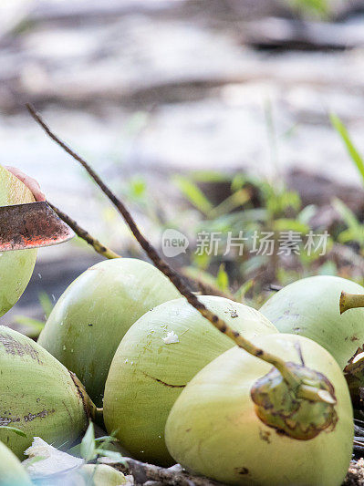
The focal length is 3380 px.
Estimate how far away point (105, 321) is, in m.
3.632
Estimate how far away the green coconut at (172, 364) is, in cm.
345.4
